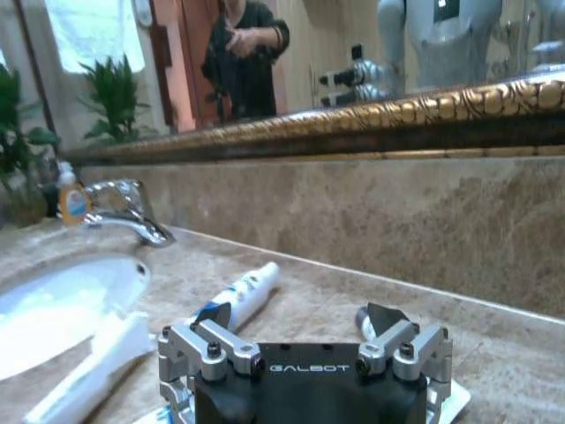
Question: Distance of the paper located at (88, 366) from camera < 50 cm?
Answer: yes

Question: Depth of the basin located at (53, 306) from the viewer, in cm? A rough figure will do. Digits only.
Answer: 63

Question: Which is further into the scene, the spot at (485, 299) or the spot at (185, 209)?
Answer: spot at (185, 209)

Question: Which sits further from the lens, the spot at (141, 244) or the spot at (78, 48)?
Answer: spot at (78, 48)

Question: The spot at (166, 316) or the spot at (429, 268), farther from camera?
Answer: spot at (166, 316)

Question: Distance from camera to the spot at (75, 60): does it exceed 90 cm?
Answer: yes

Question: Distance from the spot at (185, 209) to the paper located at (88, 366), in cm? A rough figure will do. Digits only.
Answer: 44

